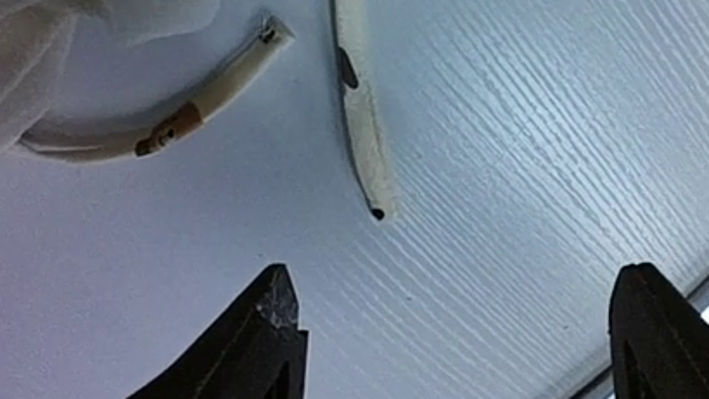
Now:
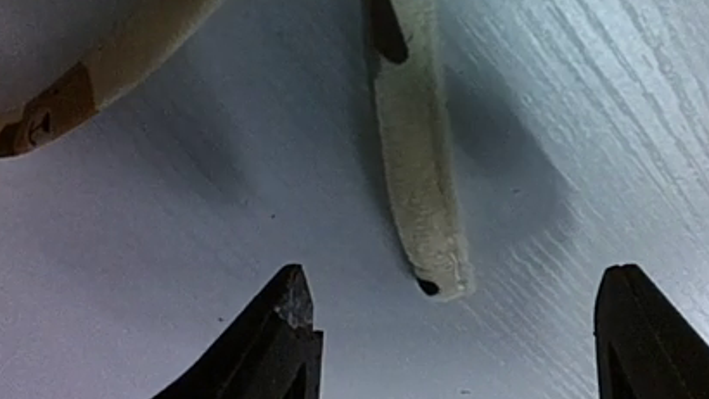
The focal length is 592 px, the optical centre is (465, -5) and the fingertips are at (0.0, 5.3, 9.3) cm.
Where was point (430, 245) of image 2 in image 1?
[377, 184]
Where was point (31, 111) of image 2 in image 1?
[158, 130]
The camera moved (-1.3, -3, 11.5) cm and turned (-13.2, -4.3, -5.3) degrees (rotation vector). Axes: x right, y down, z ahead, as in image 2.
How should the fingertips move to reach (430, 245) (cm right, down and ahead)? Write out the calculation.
In image 1: (377, 184)
Lens distortion: large, but it has little effect on this depth
Corrected for the turn = (377, 184) rotated by (13.2, 4.3, 5.3) degrees = (415, 34)
Disparity in y = 34 - 245 = -211 px
Pixels from centre = 34 - (-5) = 39 px
Depth = (focal length × move down - pixels from centre × move ahead) / disparity = (592 × (-3) - 39 × 11.5) / (-211) = (-1776 - 448.5) / (-211) = -2224.5 / (-211) = 10.5 cm
Right of the camera ≈ -0.7 cm
Down from the camera ≈ 4.8 cm
From the fingertips = (right, down, depth) - fingertips = (-0.7, 4.8, 10.5) - (0.0, 5.3, 9.3) = (-0.7, -0.5, 1.2) cm
Between the fingers? maybe
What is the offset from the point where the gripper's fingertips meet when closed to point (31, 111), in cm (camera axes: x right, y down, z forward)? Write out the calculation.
In image 1: (158, 130)
Lens distortion: too large to triangulate
Depth by eye ≈ 9.6 cm
Right of the camera ≈ -8.8 cm
Down from the camera ≈ 2.4 cm
From the fingertips = (right, down, depth) - fingertips = (-8.8, 2.4, 9.6) - (0.0, 5.3, 9.3) = (-8.8, -2.9, 0.3) cm
Between the fingers? no
